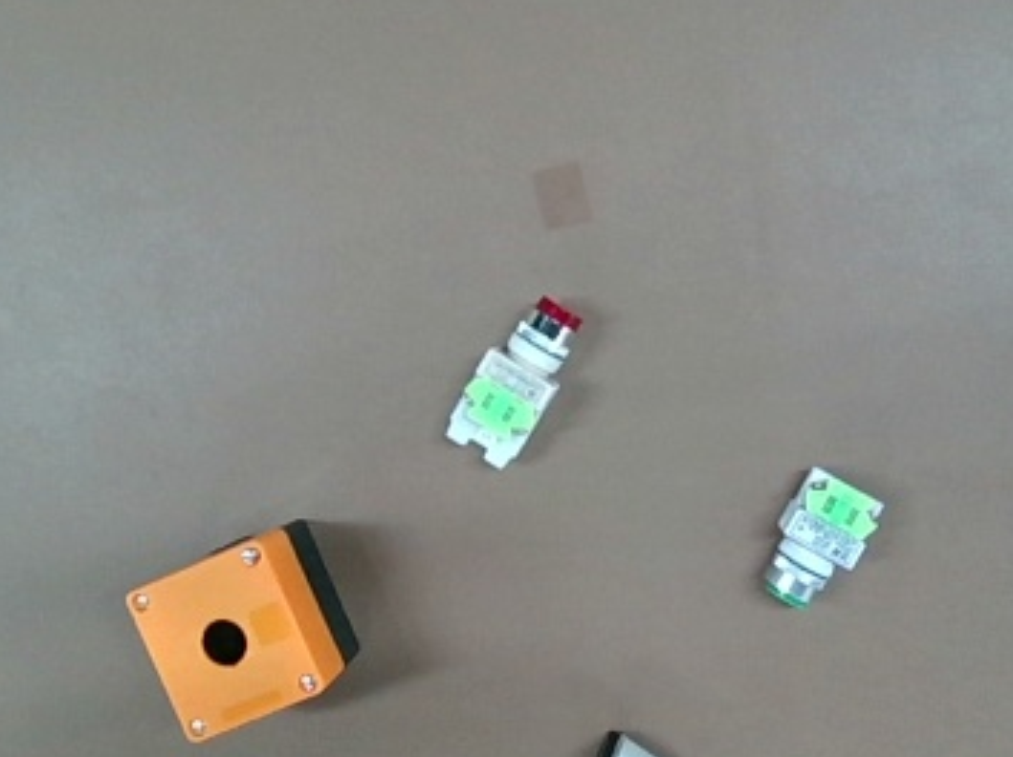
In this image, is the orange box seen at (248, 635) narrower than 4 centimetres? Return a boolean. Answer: false
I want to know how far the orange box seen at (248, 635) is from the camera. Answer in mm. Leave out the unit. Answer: 505
